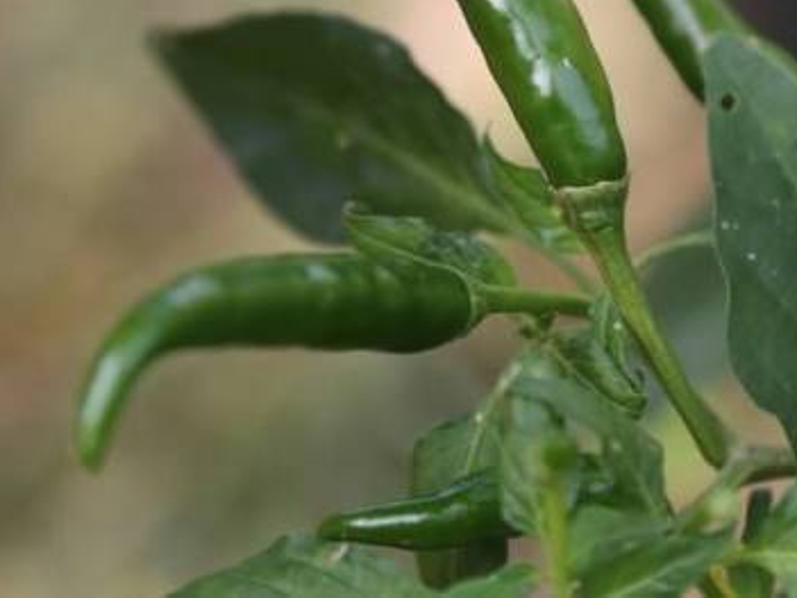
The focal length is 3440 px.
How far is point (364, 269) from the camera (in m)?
0.34
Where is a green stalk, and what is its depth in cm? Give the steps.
Pixel: (636, 312)
Edge pixels: (580, 189), (718, 467)
Apparent span = √((718 - 580)² + (467 - 189)²) = 310 px
True span ≈ 3.2 cm
Distance = focal length × true span / apparent span = 3440 × 3.2 / 310 = 35.5 cm
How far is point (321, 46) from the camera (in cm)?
40.7
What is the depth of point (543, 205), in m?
0.37
